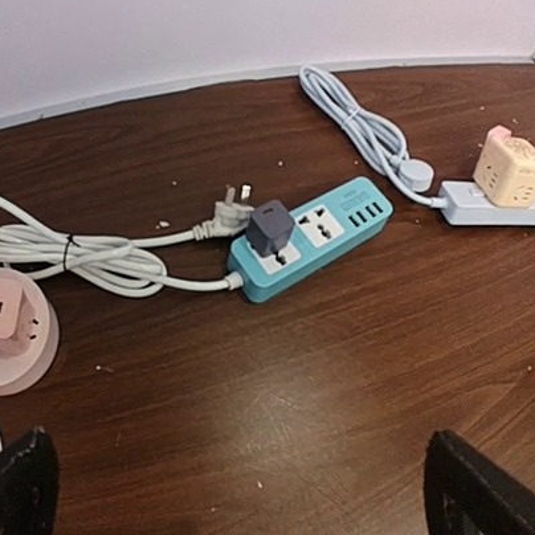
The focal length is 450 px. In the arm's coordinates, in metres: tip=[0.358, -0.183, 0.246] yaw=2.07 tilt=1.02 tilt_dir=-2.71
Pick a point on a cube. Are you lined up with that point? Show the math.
Cube: at (511, 170)
Going straight down, the gripper lands at: (206, 482)
Error right in the picture ≈ 0.284 m
Error up in the picture ≈ 0.253 m
Picture right, in the arm's axes = (cos(yaw), sin(yaw)) = (cos(2.07), sin(2.07)) = (-0.479, 0.878)
Picture up, in the arm's axes = (-sin(yaw), cos(yaw)) = (-0.878, -0.479)
Move = error right × picture right + error up × picture up = 0.284 × (-0.479, 0.878) + 0.253 × (-0.878, -0.479) = (-0.358, 0.128) m
Goal = tip + move = (0.358, -0.183) + (-0.358, 0.128) = (0.000, -0.055) m
Distance to move = √((-0.358)² + 0.128²) = 0.380 m
Lined up (within 0.02 m)? 0.380 ≥ 0.02, so no
